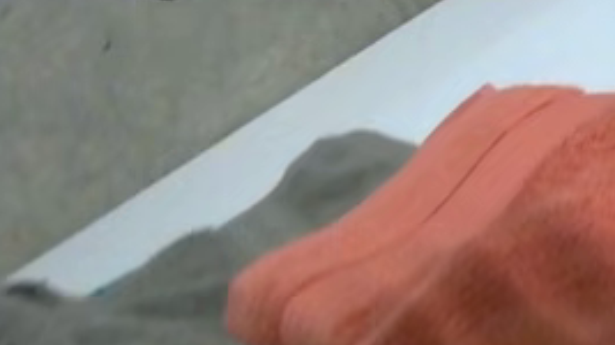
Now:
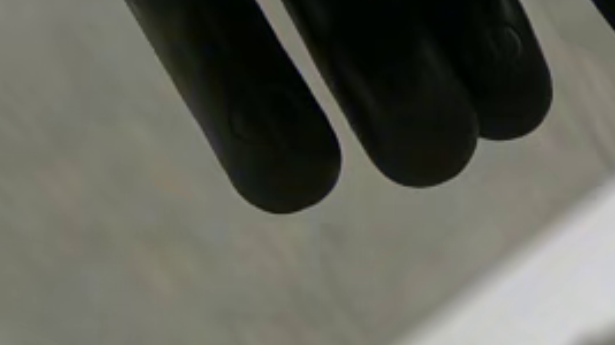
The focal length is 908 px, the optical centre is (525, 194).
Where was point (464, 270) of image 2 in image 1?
[246, 94]
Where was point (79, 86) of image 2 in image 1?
out of view
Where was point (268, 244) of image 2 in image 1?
[40, 49]
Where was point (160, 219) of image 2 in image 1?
out of view
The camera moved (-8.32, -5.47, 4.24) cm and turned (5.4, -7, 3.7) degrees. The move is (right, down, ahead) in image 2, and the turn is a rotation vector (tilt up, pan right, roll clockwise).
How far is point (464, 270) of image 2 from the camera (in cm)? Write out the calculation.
In image 1: (246, 94)
Lens distortion: small
Corrected for the turn = (246, 94) rotated by (-5.4, 7, -3.7) degrees = (362, 196)
Disparity in x = 362 − 464 = -102 px
Pixels from centre = 362 − 525 = -163 px
Depth = (focal length × move right − pixels from centre × move ahead) / disparity = (908 × (-8.32) − (-163) × 4.24) / (-102) = (-7554.56 − (-691.12)) / (-102) = -6863.44 / (-102) = 67.3 cm
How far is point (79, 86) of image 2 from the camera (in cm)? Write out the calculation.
In image 1: out of view, so can't triangulate
Depth by eye ≈ 56.3 cm
